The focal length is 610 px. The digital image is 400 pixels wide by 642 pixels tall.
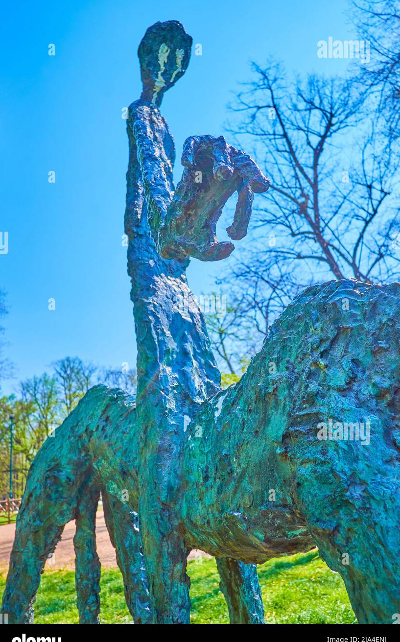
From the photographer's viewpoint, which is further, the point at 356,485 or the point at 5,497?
the point at 5,497

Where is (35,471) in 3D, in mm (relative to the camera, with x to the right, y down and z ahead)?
(-1077, 981, 3951)

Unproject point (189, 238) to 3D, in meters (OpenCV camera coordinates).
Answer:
(-0.05, -0.36, 2.65)

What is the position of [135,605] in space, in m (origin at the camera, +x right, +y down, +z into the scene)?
(-0.40, 1.78, 3.78)

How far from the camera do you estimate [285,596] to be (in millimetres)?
7231

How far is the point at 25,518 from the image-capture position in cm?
388

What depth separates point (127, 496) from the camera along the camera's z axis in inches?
136

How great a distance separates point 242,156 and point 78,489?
244cm

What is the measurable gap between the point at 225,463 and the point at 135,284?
1381 mm

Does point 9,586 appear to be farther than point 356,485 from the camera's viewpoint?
Yes

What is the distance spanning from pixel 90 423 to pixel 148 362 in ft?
2.60

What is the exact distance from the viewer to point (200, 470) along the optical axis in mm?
2669

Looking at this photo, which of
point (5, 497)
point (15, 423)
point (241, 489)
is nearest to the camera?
point (241, 489)

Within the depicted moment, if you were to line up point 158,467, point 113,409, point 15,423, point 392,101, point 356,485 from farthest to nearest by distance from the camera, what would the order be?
point 15,423 → point 392,101 → point 113,409 → point 158,467 → point 356,485

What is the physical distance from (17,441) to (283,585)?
701 inches

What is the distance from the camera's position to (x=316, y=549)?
10904 millimetres

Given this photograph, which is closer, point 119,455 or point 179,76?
point 119,455

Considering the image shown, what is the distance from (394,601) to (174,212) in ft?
5.72

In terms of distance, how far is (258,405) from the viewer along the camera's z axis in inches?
90.5

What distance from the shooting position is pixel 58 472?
385cm

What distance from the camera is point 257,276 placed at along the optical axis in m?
10.8

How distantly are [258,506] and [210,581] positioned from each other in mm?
7650

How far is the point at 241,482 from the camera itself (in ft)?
7.63
